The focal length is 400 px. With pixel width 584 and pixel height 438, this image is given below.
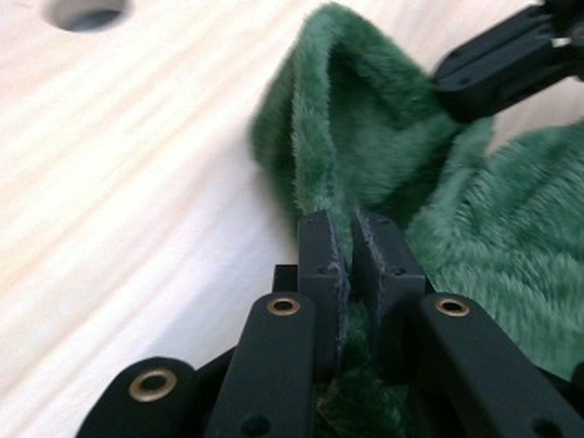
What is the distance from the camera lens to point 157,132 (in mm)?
209

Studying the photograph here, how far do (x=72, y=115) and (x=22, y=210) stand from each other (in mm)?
58

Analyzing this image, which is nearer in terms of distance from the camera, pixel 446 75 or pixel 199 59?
pixel 446 75

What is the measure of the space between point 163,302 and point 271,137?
8.3 cm

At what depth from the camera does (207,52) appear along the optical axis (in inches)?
9.44

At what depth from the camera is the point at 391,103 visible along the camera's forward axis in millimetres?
158

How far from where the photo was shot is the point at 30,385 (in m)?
0.150

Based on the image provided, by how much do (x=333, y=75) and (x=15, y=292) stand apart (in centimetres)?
15.7

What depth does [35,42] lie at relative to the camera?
0.239 metres

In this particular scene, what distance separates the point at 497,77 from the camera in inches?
5.21

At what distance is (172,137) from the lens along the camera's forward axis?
208mm

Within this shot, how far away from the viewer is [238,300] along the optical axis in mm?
167

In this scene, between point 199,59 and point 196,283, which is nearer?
point 196,283

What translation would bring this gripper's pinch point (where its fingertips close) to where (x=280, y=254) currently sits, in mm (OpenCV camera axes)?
(-20, 8, 65)

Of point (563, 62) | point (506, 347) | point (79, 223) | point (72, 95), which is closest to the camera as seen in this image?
point (506, 347)

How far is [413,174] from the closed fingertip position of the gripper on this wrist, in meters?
0.063

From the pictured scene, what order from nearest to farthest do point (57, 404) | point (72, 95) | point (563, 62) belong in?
point (563, 62) → point (57, 404) → point (72, 95)

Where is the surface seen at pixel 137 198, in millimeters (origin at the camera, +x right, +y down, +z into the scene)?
(-73, -10, 190)

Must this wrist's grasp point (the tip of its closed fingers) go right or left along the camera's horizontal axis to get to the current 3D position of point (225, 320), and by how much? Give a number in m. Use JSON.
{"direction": "left", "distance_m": 0.042}

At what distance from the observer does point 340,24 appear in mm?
134

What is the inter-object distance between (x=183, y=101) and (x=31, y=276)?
114 millimetres

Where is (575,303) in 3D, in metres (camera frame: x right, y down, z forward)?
(0.067, 0.020, 0.089)

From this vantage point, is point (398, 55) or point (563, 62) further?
point (398, 55)

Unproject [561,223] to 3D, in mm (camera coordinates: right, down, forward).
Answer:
(65, 1, 93)

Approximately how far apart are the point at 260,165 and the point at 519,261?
0.437ft

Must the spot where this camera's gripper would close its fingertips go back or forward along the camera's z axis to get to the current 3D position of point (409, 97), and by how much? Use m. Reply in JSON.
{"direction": "forward", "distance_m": 0.040}

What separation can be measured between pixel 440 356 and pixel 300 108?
0.083 m
